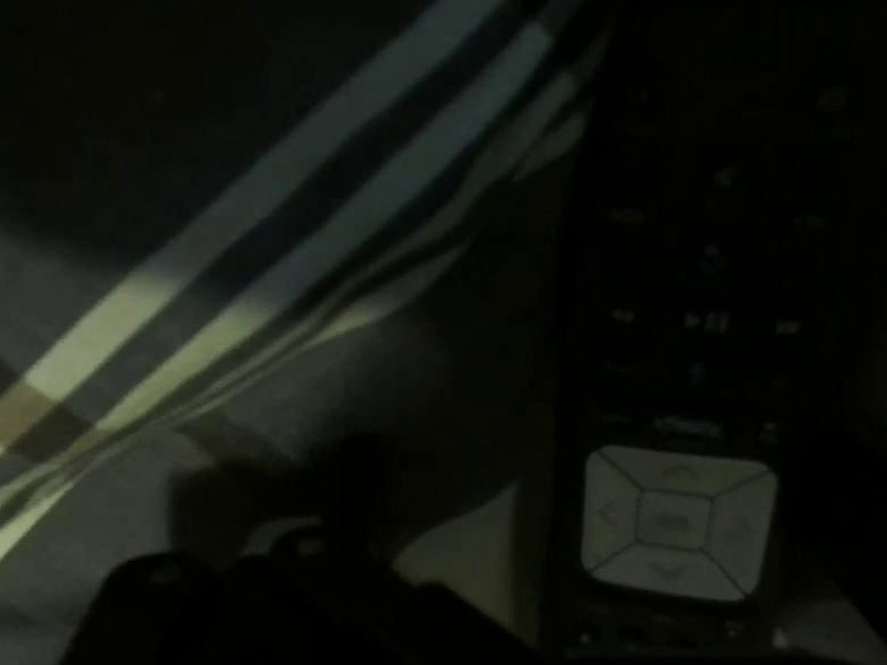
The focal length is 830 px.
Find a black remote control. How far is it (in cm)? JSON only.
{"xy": [764, 94], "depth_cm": 11.6}
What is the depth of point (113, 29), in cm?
8.2
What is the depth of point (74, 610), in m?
0.145
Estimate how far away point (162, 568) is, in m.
0.108
